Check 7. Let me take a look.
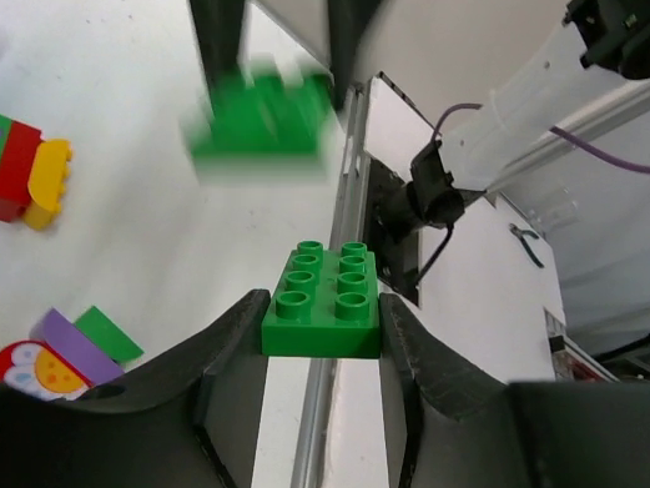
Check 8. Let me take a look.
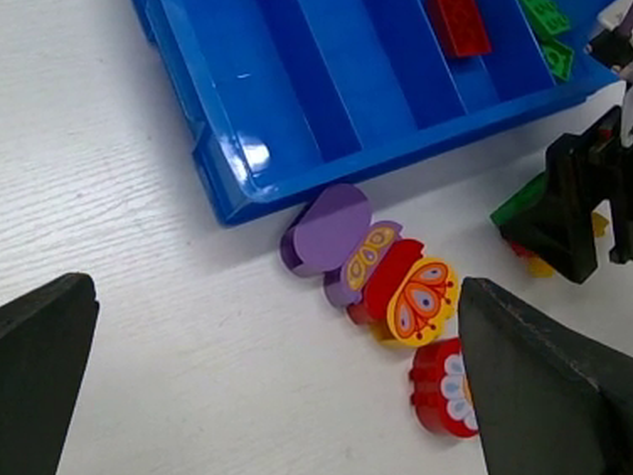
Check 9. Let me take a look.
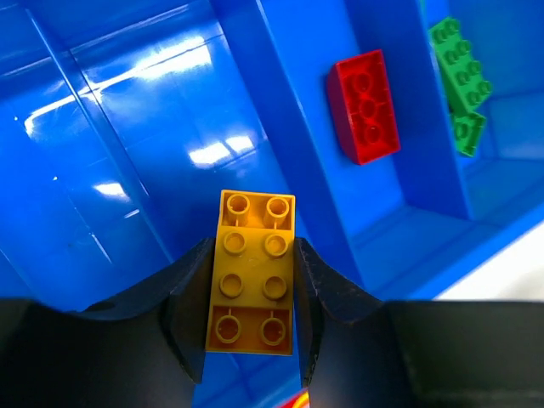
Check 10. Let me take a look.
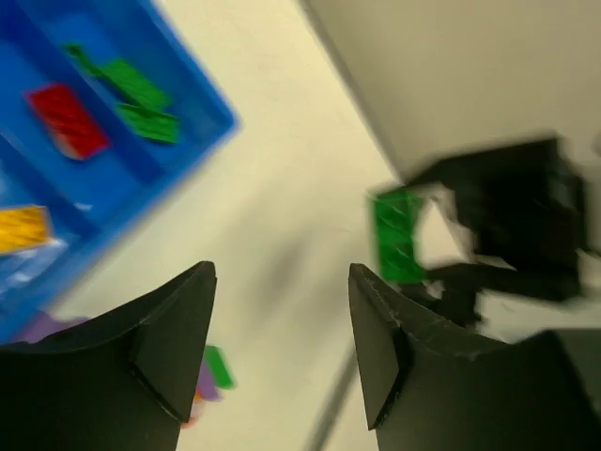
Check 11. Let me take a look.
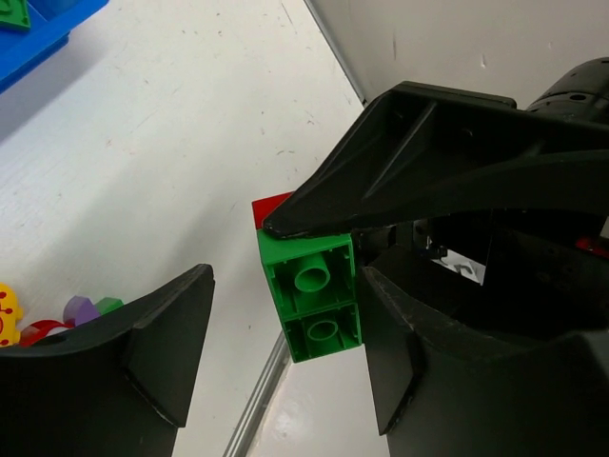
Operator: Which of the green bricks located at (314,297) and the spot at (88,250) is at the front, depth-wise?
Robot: The green bricks located at (314,297)
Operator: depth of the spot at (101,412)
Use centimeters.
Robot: ~6.8 cm
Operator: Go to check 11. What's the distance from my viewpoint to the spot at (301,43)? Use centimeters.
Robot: ~55.8 cm
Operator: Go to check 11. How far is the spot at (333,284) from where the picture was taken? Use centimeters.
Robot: ~14.9 cm
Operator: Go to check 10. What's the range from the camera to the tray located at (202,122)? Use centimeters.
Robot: ~40.5 cm
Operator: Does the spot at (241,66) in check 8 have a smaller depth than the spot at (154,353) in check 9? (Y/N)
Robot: N
